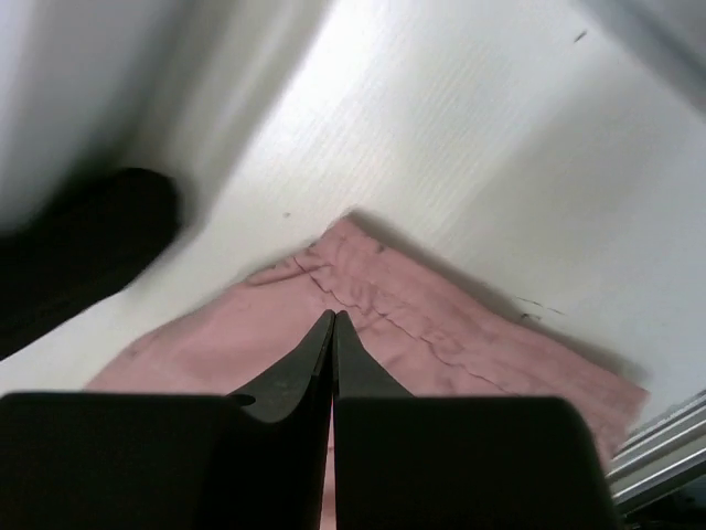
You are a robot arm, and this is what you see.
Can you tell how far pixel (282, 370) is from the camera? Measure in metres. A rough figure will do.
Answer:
0.09
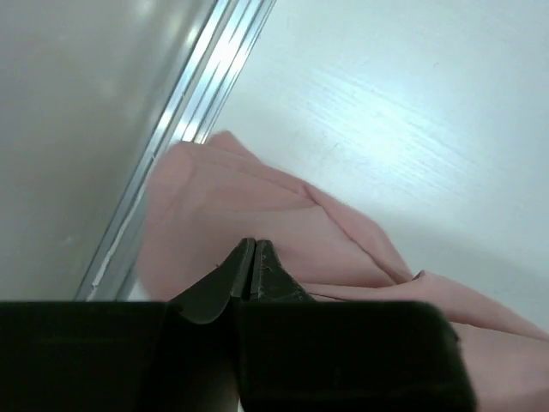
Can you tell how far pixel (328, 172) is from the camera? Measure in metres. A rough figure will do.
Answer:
0.31
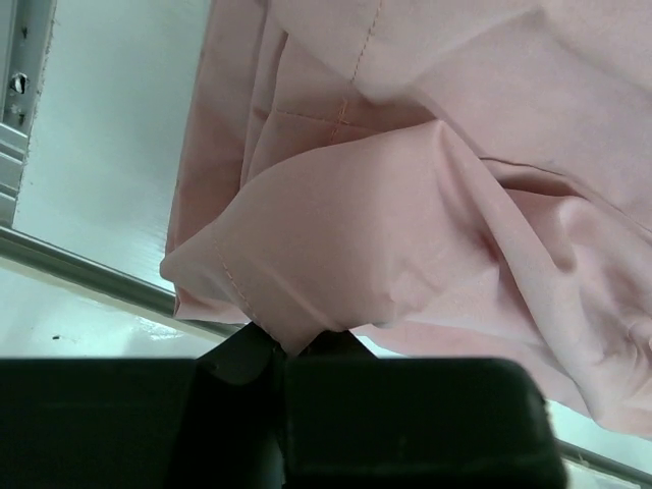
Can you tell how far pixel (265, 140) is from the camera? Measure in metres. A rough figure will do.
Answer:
0.14
